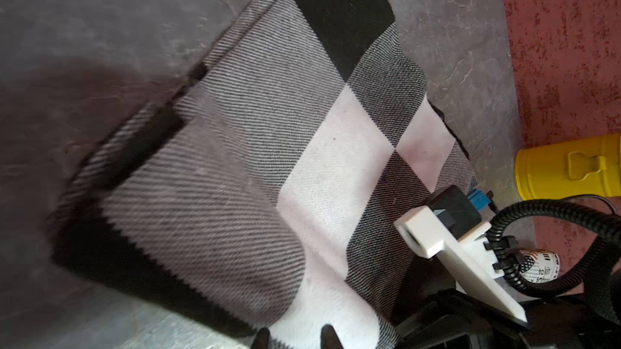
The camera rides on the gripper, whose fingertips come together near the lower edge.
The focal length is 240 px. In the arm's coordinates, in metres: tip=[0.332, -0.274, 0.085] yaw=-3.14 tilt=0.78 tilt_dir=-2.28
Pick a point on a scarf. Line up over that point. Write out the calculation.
Scarf: at (253, 156)
Where the gripper would land: (237, 295)
Error right in the picture ≈ 0.007 m
Error up in the picture ≈ 0.085 m
Picture right, in the arm's axes = (cos(yaw), sin(yaw)) = (cos(-3.14), sin(-3.14)) = (-1.000, -0.002)
Picture up, in the arm's axes = (-sin(yaw), cos(yaw)) = (0.002, -1.000)
Move = error right × picture right + error up × picture up = 0.007 × (-1.000, -0.002) + 0.085 × (0.002, -1.000) = (-0.007, -0.085) m
New position = tip + move = (0.332, -0.274) + (-0.007, -0.085) = (0.325, -0.359) m
Distance to move = √((-0.007)² + (-0.085)²) = 0.085 m
Already lined up (within 0.02 m)? 0.085 ≥ 0.02, so no
